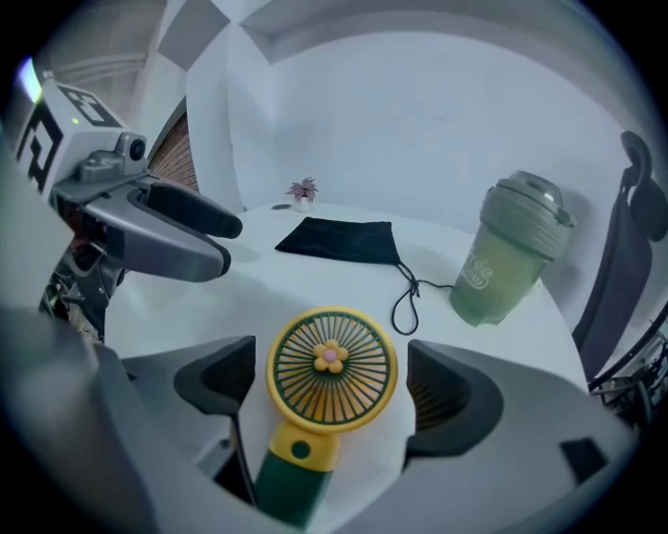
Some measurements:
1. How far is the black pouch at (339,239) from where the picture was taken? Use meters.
0.274 m
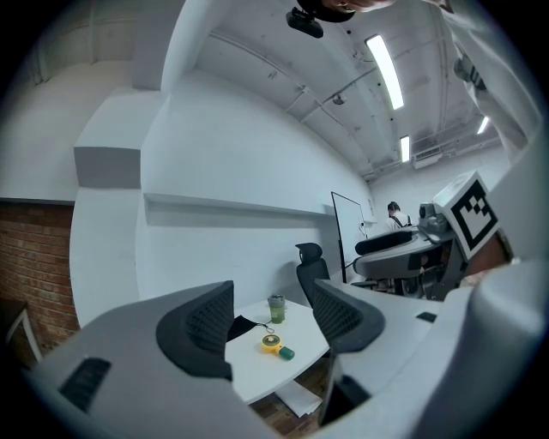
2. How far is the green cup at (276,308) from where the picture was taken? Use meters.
0.568 m
